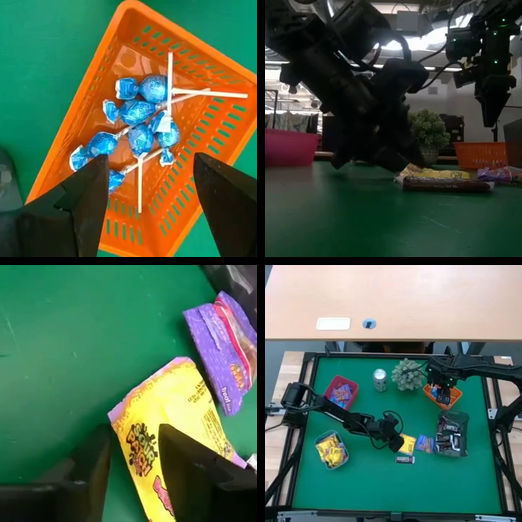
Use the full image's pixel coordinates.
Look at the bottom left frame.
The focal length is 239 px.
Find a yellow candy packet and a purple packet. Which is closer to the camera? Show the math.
Yellow candy packet: pixel (175, 404), depth ~ 11.5 cm
Purple packet: pixel (230, 350), depth ~ 15.4 cm
Compare the depths: 11.5 < 15.4
Answer: yellow candy packet
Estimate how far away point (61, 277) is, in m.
0.118
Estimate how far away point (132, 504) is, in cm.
11.0
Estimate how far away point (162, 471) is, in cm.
9.7
